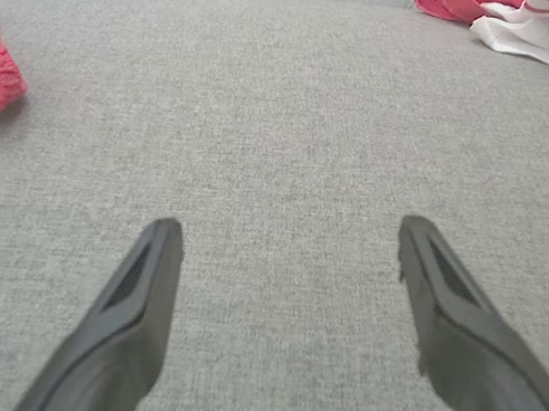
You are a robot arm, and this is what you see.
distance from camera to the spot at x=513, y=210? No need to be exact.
21 cm
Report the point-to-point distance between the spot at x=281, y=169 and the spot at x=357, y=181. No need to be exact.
3 cm
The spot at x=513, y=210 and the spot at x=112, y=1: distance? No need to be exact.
28 cm
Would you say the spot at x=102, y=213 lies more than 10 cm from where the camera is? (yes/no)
Yes
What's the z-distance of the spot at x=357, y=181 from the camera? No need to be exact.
21 cm
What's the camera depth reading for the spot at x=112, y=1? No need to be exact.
35 cm
